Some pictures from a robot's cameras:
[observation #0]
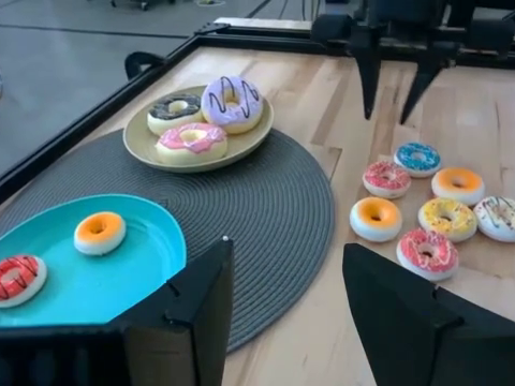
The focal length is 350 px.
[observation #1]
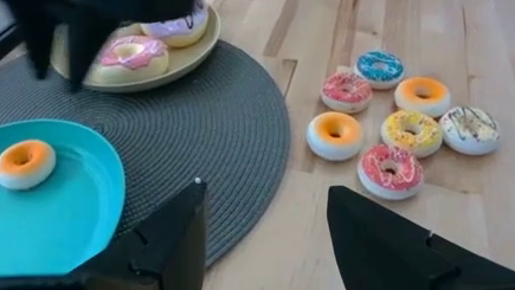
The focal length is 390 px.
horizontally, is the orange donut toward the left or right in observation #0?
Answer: left
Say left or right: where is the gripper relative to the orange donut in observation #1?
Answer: right
